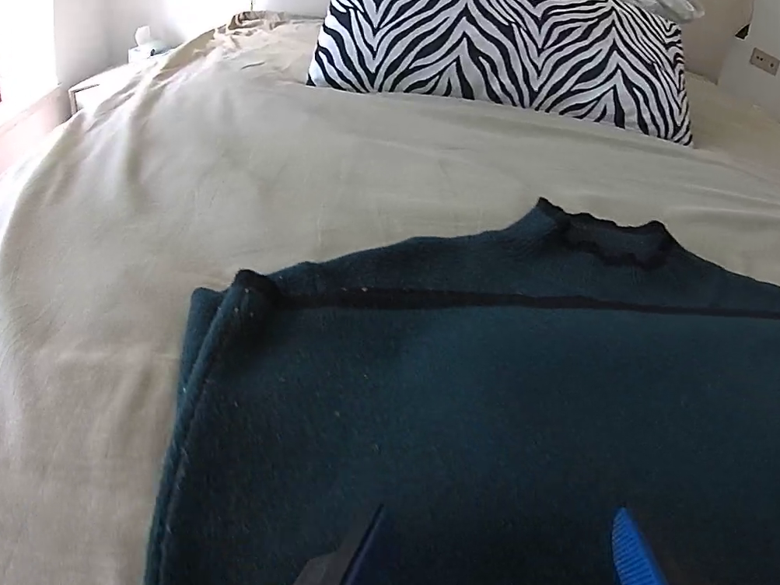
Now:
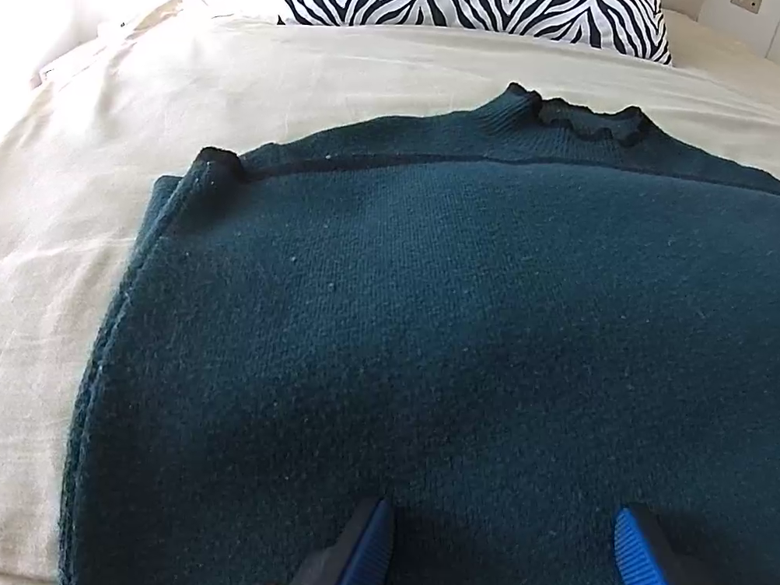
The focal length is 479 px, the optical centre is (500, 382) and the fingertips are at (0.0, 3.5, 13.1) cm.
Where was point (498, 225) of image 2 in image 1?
[528, 390]
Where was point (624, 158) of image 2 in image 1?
[645, 285]
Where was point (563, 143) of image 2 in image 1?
[588, 270]
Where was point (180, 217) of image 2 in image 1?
[223, 353]
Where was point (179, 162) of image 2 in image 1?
[213, 266]
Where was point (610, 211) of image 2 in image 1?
[631, 371]
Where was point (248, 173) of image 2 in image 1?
[284, 298]
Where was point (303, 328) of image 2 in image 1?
[353, 492]
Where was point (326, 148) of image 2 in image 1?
[360, 272]
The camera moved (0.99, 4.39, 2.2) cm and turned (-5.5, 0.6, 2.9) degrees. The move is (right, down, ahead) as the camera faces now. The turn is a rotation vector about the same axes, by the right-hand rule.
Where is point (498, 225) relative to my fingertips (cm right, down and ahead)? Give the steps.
In image 1: (528, 390)
Lens distortion: small
Without the rotation = (528, 390) rotated by (5.5, -0.6, -2.9) degrees = (522, 343)
Parallax in y = 343 - 225 = 118 px
Pixels from centre = 343 - 382 = -39 px
Depth = (focal length · move down - pixels from centre · move ahead) / parallax = (479 · 4.39 - (-39) · 2.2) / 118 = (2102.81 - (-85.8)) / 118 = 2188.61 / 118 = 18.5 cm
Right of the camera ≈ 0.0 cm
Down from the camera ≈ -6.4 cm
Offset = (right, down, depth) - fingertips = (0.0, -6.4, 18.5) - (0.0, 3.5, 13.1) = (0.0, -9.9, 5.4) cm
Would closing now pinch that exact spot? no
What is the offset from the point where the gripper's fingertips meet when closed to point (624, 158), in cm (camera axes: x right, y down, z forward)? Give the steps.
In image 1: (645, 285)
Lens distortion: too large to triangulate
Estimated depth ≈ 26.8 cm
Right of the camera ≈ 7.7 cm
Down from the camera ≈ -14.0 cm
Offset = (right, down, depth) - fingertips = (7.7, -14.0, 26.8) - (0.0, 3.5, 13.1) = (7.7, -17.5, 13.7) cm
Would closing now pinch that exact spot? no
